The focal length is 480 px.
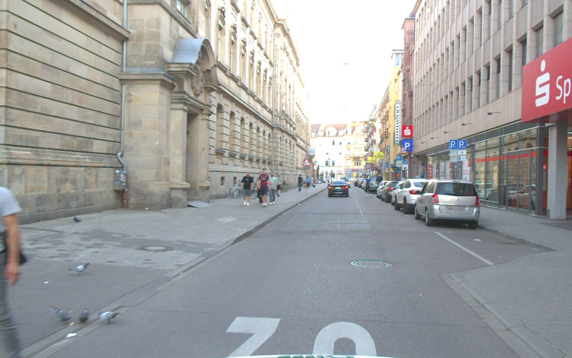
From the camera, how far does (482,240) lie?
12892 millimetres

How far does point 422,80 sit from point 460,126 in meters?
16.6

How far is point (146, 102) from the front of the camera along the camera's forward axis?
60.3 ft

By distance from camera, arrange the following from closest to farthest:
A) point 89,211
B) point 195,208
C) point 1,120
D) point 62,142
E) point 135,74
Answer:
1. point 1,120
2. point 62,142
3. point 89,211
4. point 135,74
5. point 195,208

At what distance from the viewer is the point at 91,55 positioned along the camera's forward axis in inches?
640

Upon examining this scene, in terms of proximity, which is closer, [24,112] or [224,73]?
[24,112]

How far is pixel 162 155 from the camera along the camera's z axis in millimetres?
18734

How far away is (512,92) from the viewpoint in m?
22.2

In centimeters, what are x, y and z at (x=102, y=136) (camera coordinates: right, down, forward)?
(-669, -133, 1709)

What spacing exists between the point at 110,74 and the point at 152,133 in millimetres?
2501

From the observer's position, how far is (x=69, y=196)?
14.6 m

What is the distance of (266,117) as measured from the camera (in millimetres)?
47531

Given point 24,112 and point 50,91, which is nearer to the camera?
point 24,112

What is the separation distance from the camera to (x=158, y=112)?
724 inches

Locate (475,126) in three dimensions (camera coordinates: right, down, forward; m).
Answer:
(10.89, -2.76, 28.33)

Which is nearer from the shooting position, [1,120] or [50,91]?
[1,120]

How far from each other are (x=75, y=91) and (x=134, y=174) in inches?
160

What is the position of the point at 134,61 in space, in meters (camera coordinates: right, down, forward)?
(-6.03, -4.20, 18.56)

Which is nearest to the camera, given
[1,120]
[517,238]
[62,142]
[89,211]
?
[1,120]

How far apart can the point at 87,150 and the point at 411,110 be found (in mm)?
44215

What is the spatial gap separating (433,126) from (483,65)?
50.8 feet

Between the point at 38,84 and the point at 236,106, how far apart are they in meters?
21.0

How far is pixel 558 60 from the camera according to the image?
588 inches
